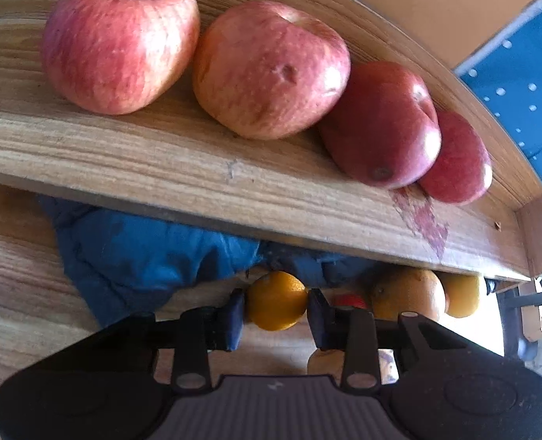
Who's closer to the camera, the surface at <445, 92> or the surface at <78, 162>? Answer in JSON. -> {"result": "surface at <78, 162>"}
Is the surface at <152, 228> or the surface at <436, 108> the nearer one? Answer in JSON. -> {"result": "surface at <152, 228>"}
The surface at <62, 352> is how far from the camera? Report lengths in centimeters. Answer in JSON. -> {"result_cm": 5.8}
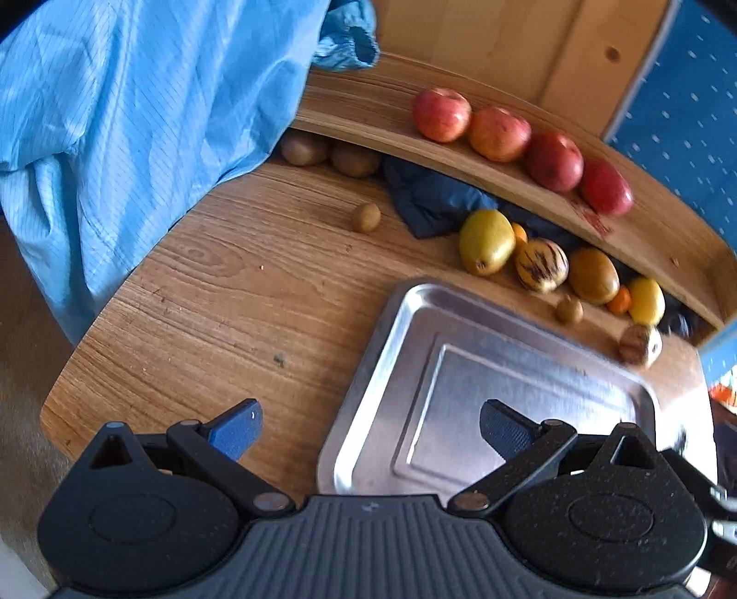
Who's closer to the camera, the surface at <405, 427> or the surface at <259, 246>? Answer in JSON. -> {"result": "surface at <405, 427>"}
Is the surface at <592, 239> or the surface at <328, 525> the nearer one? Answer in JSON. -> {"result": "surface at <328, 525>"}
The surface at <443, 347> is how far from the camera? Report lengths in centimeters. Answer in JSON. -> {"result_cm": 26.7}
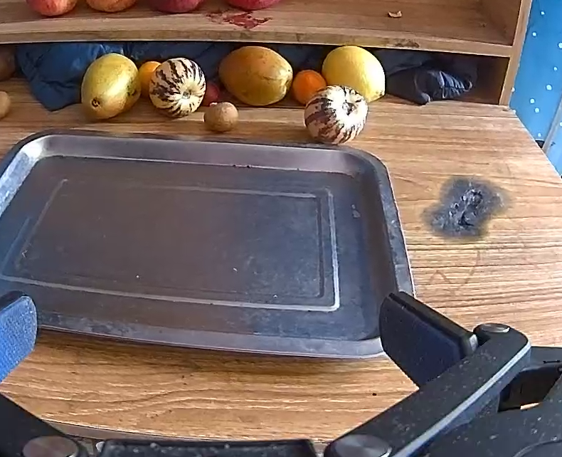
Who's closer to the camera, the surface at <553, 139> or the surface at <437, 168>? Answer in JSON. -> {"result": "surface at <437, 168>"}
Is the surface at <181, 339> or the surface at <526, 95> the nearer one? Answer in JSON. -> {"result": "surface at <181, 339>"}
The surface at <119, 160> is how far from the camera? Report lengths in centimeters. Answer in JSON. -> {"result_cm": 42.0}
